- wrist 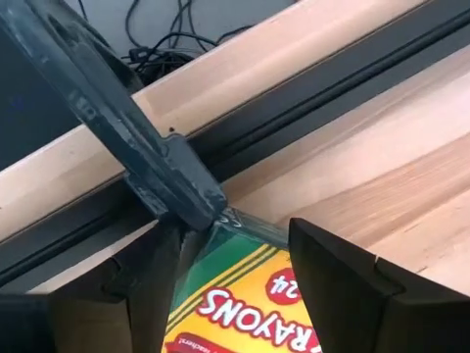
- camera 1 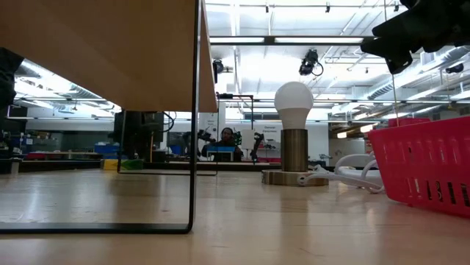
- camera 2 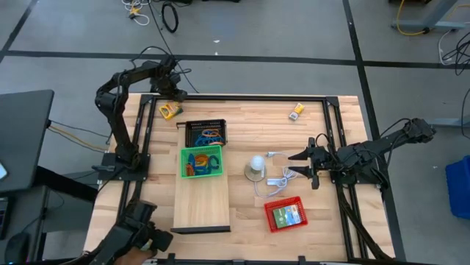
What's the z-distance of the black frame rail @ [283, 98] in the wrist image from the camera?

0.113 meters

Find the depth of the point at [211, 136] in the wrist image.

0.113 meters

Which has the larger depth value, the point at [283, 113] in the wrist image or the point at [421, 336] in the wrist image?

The point at [283, 113] in the wrist image

